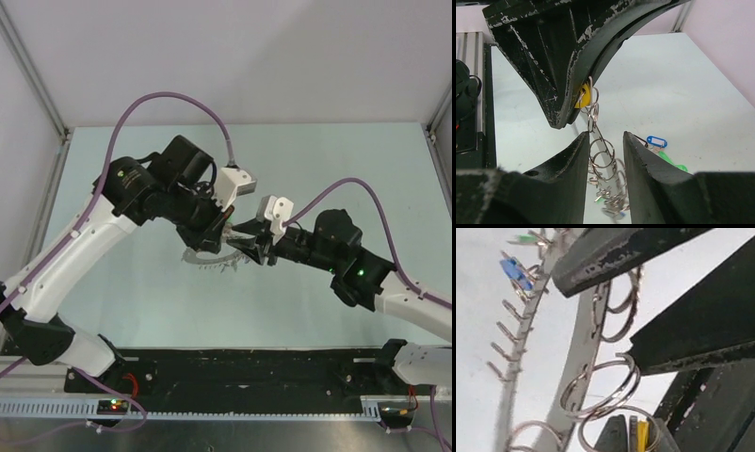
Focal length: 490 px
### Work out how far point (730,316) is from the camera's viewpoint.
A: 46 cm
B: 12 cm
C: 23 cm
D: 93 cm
B

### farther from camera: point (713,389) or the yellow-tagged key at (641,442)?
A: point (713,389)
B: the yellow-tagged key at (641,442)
A

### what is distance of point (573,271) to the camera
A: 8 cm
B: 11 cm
B

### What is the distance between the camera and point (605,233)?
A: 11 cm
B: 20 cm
A

